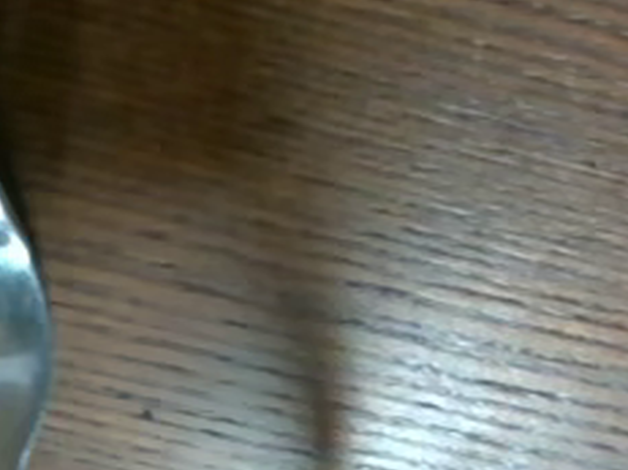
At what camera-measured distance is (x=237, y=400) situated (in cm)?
10.0

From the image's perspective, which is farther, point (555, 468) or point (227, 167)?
point (555, 468)

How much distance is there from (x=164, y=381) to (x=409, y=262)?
30 mm

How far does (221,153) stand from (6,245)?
24 mm

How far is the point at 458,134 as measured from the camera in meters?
0.093

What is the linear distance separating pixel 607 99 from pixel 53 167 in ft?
0.181

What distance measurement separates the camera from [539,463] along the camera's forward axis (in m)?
0.110

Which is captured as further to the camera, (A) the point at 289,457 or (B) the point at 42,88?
(A) the point at 289,457

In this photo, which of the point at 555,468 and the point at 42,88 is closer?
the point at 42,88

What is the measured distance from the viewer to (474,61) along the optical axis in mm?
90

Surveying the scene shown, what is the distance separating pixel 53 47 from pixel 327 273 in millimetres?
37

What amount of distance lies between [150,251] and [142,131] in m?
0.013

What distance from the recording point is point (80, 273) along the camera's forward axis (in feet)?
0.300

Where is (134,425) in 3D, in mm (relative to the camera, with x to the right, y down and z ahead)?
(-21, 22, 100)

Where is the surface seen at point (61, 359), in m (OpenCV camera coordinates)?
(-0.028, 0.014, 0.095)

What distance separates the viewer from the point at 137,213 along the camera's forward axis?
0.090 meters

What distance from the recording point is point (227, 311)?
0.315 feet

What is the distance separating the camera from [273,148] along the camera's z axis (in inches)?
3.54

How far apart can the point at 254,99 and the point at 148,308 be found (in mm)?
25

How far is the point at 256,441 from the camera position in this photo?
103 mm

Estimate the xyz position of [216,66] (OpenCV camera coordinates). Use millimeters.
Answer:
(-10, -16, 86)
